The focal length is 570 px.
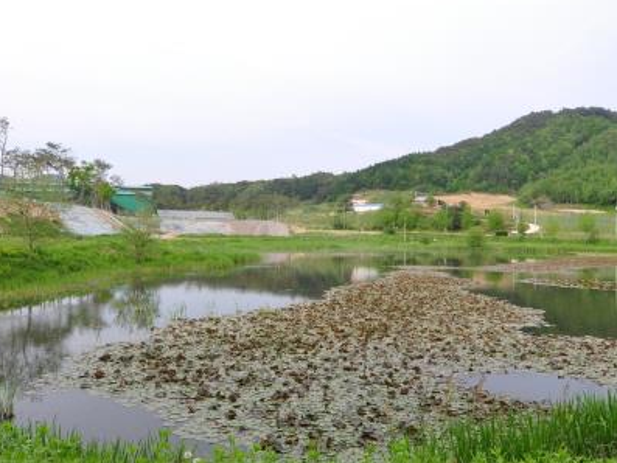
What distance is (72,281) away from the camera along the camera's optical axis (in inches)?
1180

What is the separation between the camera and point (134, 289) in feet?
98.2

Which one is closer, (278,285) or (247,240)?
(278,285)

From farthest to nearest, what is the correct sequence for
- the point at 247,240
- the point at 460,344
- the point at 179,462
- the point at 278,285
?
the point at 247,240
the point at 278,285
the point at 460,344
the point at 179,462

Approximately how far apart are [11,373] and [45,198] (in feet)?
79.2

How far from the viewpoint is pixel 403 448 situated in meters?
5.76

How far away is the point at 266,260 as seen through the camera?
52.1 m

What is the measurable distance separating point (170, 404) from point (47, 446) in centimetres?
425

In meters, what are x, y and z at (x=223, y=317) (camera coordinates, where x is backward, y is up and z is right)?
(-20.94, -3.18, -3.11)

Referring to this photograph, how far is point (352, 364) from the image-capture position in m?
13.9

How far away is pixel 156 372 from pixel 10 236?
2839cm

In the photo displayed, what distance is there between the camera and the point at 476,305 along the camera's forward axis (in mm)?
23459

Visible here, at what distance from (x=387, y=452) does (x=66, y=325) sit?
15.3m

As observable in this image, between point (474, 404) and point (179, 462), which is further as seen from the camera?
point (474, 404)

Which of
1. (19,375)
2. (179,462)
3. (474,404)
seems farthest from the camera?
(19,375)

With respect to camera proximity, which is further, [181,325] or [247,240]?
[247,240]

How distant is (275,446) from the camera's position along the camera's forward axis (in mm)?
8632

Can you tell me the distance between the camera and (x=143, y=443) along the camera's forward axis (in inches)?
351

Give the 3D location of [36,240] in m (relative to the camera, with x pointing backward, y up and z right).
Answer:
(-35.07, -0.54, -16.39)

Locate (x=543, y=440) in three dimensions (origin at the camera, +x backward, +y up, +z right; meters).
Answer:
(-7.14, -2.69, 3.02)

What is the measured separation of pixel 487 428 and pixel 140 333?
13266mm

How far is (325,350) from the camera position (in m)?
15.4

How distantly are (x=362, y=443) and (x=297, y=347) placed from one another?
7.05 m
